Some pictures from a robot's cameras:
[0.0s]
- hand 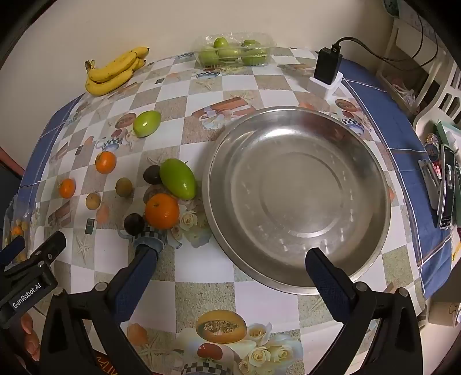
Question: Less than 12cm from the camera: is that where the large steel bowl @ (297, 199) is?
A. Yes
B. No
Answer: B

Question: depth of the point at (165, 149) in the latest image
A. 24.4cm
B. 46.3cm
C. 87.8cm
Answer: A

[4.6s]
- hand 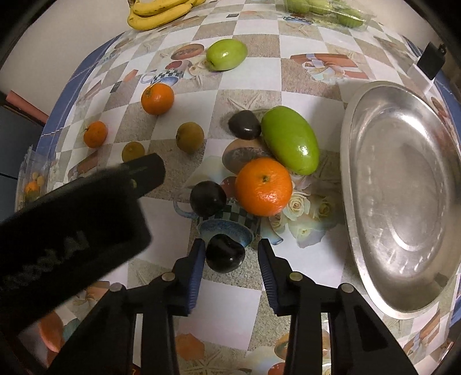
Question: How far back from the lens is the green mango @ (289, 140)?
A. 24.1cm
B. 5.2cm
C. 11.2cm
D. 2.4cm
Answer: C

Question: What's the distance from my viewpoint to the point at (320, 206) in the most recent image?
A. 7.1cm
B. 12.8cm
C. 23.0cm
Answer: B

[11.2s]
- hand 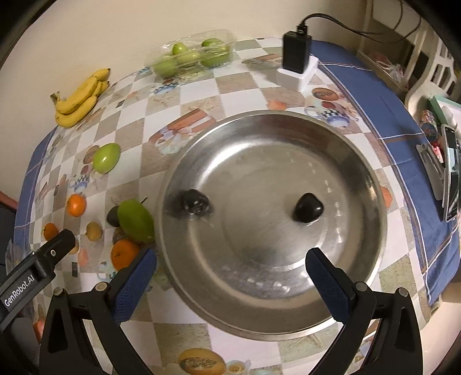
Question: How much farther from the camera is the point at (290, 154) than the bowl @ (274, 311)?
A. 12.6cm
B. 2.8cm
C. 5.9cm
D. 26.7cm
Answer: C

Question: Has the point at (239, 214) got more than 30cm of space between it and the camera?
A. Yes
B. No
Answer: B

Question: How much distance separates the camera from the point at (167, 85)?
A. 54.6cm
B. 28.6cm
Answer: B

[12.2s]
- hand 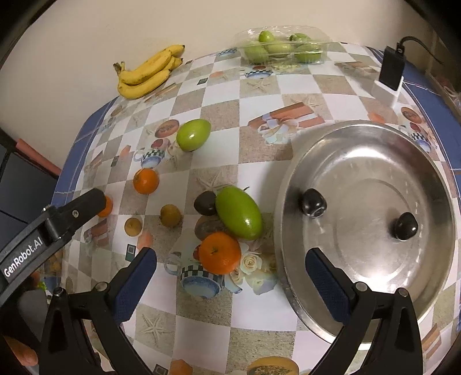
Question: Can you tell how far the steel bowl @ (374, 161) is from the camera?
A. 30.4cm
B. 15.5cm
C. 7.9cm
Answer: B

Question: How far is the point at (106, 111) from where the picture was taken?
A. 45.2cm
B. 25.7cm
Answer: A

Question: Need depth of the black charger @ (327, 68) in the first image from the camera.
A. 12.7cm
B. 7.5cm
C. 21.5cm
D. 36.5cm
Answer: C

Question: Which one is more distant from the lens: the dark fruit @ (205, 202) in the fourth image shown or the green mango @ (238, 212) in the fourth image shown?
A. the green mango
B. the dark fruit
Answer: B

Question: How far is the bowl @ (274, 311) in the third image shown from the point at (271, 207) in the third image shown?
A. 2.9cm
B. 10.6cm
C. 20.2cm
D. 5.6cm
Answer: B

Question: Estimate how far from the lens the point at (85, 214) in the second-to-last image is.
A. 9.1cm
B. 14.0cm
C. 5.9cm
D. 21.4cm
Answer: D

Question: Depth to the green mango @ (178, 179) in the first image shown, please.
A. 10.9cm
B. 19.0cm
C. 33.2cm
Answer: B

